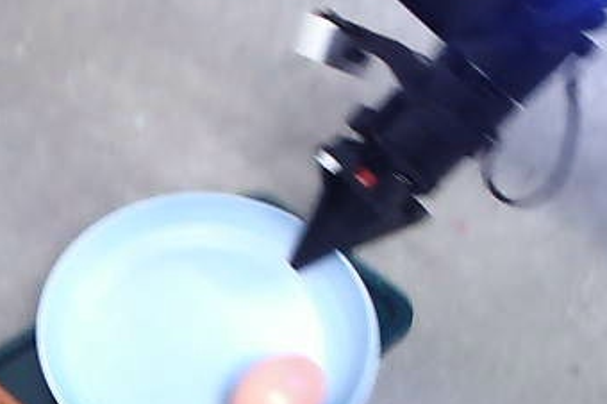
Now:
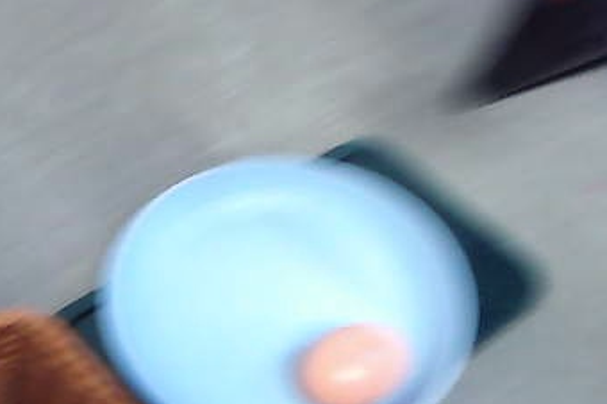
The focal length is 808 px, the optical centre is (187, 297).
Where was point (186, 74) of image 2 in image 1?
[91, 142]
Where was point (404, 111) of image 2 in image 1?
[288, 170]
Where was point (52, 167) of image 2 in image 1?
out of view
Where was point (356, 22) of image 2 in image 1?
[243, 93]
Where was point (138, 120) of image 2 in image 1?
[47, 184]
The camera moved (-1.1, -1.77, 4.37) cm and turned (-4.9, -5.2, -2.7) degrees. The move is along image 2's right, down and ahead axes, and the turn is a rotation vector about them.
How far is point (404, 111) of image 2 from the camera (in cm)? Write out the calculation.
In image 1: (288, 170)
Lens distortion: small
Corrected for the turn = (288, 170) rotated by (4.9, 5.2, 2.7) degrees = (374, 102)
Parallax in x = 374 - 404 = -30 px
Pixels from centre = 374 - 187 = 187 px
Depth = (focal length · move right - pixels from centre · move ahead) / parallax = (808 · (-1.1) - 187 · 4.37) / (-30) = (-888.8 - 817.19) / (-30) = -1705.99 / (-30) = 56.9 cm
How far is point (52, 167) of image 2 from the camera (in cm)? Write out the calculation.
In image 1: out of view, so can't triangulate
Estimated depth ≈ 56.3 cm
